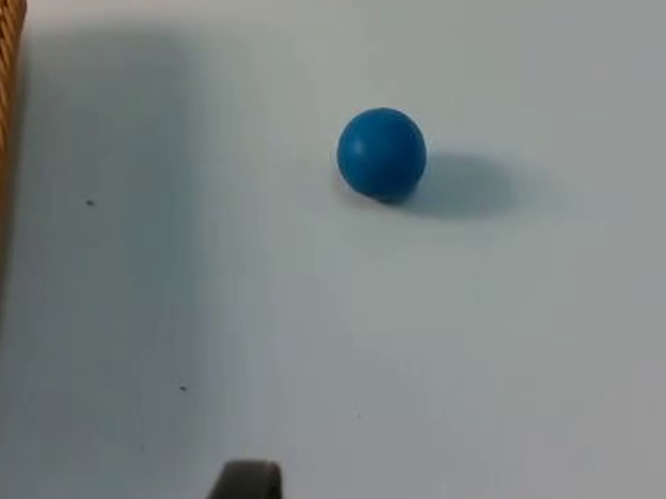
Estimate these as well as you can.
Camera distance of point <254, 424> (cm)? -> In camera coordinates, point <254, 424> has a depth of 44.1 centimeters.
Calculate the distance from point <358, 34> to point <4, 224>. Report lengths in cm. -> The straight-line distance between point <358, 34> and point <4, 224> is 22.1 centimeters.
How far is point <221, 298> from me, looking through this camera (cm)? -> Seen from the camera, point <221, 298> lies at a depth of 48.3 centimeters.
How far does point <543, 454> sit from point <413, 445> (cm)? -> The distance of point <413, 445> from point <543, 454> is about 5.2 centimeters.
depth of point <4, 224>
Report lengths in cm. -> Point <4, 224> lies at roughly 51.5 centimeters from the camera.
